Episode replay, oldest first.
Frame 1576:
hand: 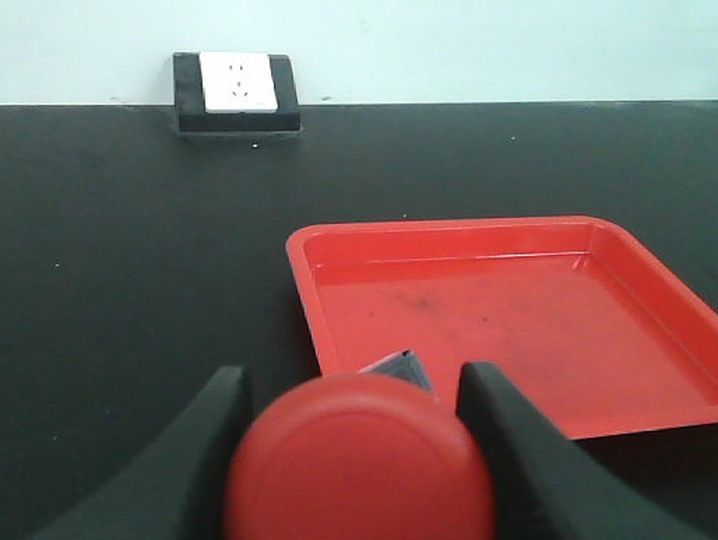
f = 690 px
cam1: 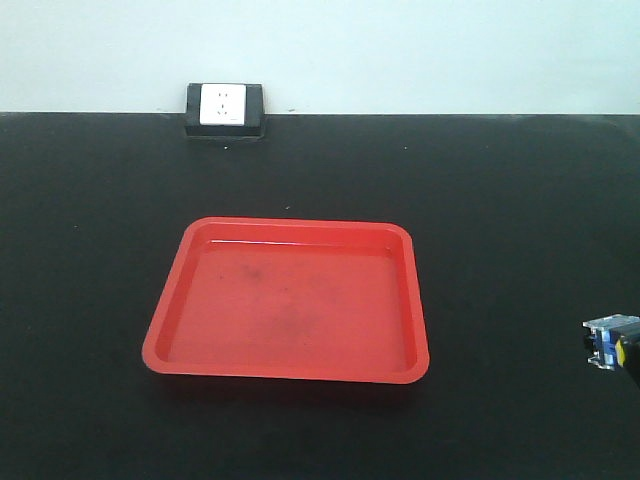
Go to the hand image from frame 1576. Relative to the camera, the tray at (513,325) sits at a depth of 57 centimeters.
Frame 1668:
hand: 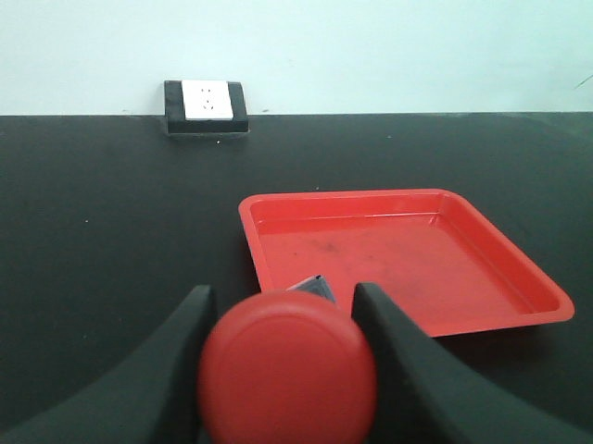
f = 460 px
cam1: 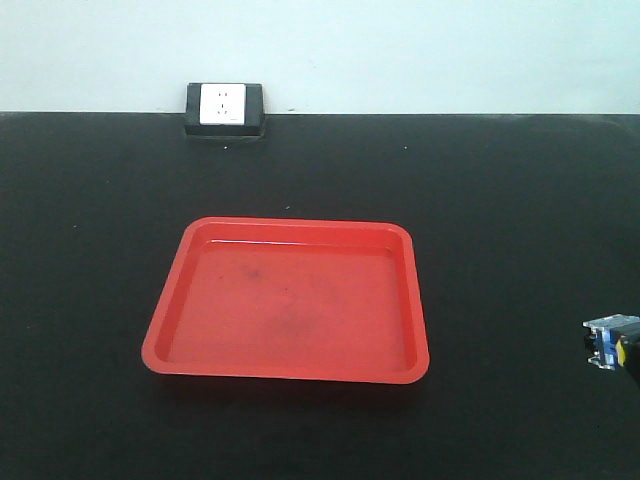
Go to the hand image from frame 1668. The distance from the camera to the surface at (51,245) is 53 centimeters.
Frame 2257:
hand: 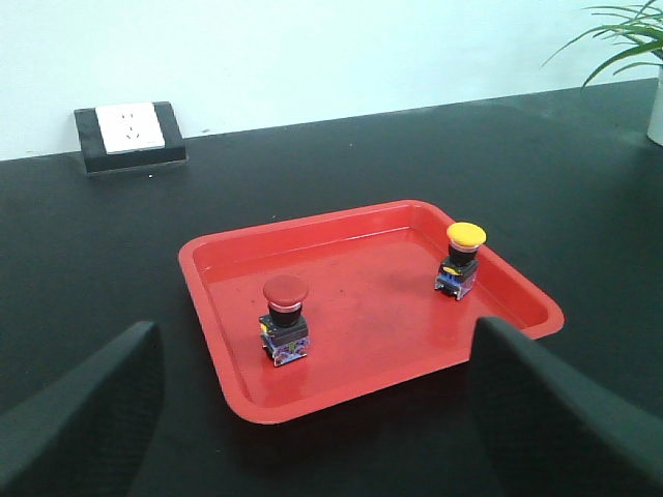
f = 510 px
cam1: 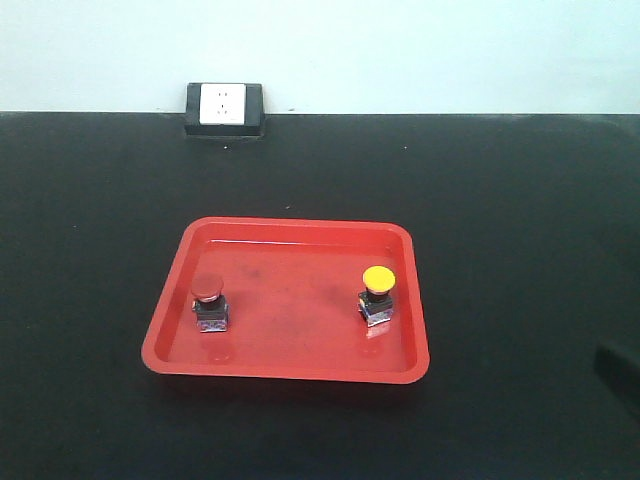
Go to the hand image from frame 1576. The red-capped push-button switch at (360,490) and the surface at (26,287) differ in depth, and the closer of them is the red-capped push-button switch at (360,490).
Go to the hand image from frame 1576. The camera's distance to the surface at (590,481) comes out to 8 centimeters.
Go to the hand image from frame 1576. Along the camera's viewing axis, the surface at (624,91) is 109 centimeters out.
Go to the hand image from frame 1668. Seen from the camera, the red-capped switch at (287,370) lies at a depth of 8 centimeters.
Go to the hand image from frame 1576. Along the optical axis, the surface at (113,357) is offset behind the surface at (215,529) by 41 centimeters.
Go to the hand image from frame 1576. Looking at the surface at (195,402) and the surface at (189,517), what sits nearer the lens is the surface at (189,517).
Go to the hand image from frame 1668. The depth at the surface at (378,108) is 103 centimeters.
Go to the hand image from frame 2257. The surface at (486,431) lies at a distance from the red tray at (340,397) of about 29 centimeters.
